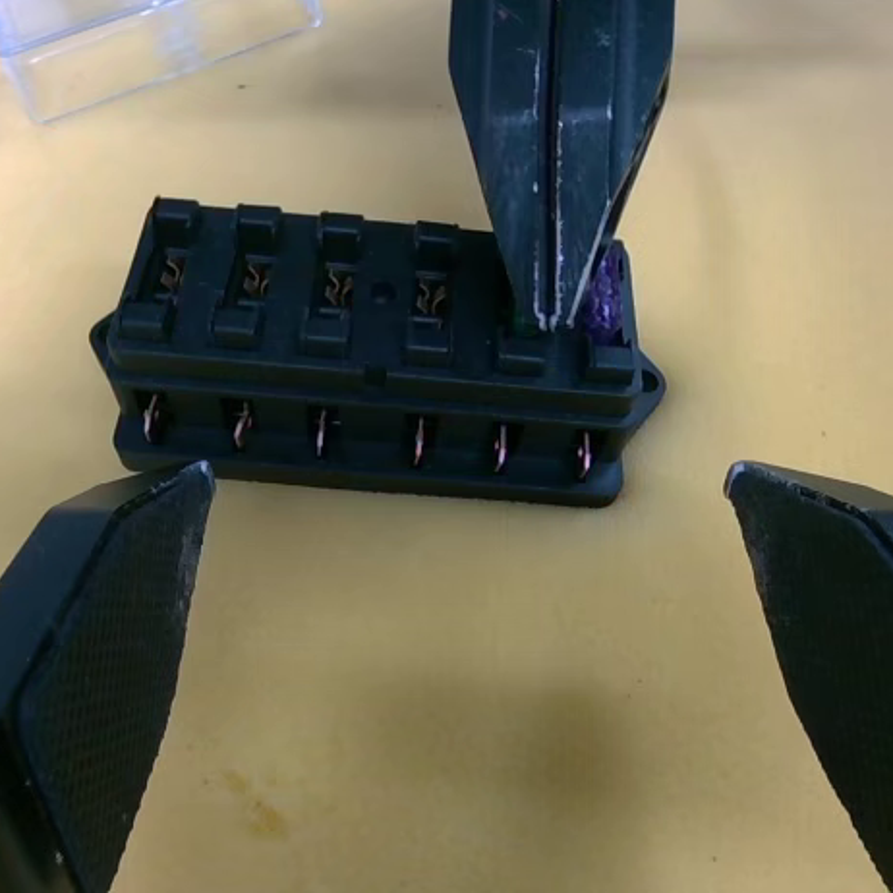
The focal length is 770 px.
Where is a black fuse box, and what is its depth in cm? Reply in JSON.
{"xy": [329, 350], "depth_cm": 12.0}
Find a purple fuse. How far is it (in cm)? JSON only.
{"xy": [604, 304], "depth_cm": 12.1}
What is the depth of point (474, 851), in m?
0.11
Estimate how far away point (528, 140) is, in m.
0.11
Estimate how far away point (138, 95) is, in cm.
20.9
